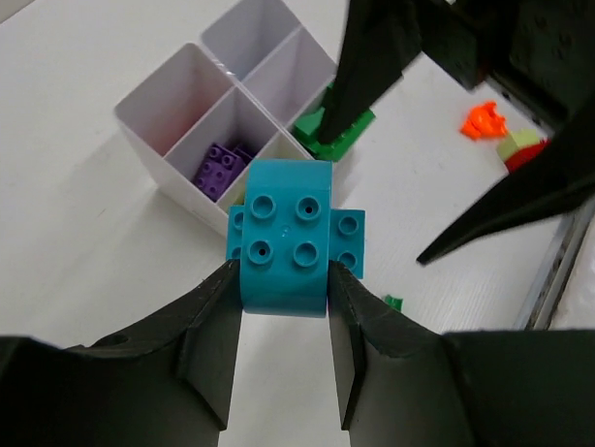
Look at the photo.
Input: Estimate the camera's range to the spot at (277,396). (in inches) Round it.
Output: Measured from the camera, the spot at (277,396) is 14 inches away.
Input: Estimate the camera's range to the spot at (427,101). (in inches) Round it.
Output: Measured from the camera, the spot at (427,101) is 19 inches away.
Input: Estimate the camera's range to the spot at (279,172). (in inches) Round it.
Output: Measured from the camera, the spot at (279,172) is 6 inches away.
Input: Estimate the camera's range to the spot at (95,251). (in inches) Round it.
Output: Measured from the camera, the spot at (95,251) is 15 inches away.
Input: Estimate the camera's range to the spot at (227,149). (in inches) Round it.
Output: Measured from the camera, the spot at (227,149) is 14 inches away.
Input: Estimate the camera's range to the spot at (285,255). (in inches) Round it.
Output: Measured from the camera, the spot at (285,255) is 5 inches away.
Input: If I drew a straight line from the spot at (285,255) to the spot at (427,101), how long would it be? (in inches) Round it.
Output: The spot at (285,255) and the spot at (427,101) sit about 17 inches from each other.
